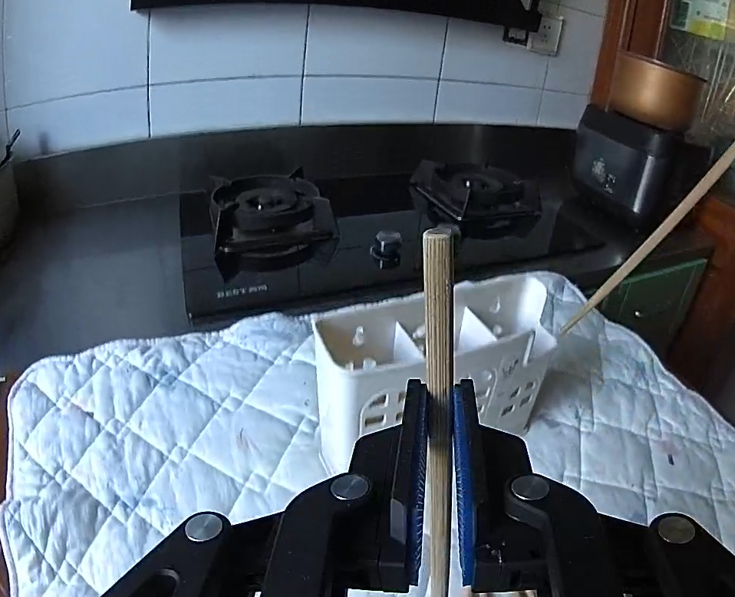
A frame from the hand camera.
camera to the surface at (292, 243) distance pls
Give it in centimetres.
approx. 75.1 centimeters
What distance is the surface at (491, 275) from the camera at? Give it in centimetres.
approx. 72.3 centimeters
The surface at (292, 243) from the surface at (286, 83), distance? Give it in centimetres.
approx. 40.6 centimeters
closest to cam between the surface at (66, 70) and the surface at (511, 354)?
the surface at (511, 354)
Tell me how far into the scene the surface at (690, 415) sits, measured from the camera. Give it in centimetres.
approx. 43.0 centimeters
Along the viewing direction, how far away is the surface at (286, 83)? Give it in centimetres.
approx. 92.3 centimeters
Let me know the depth of the surface at (476, 217). Give it in centimetres.
approx. 87.9 centimeters
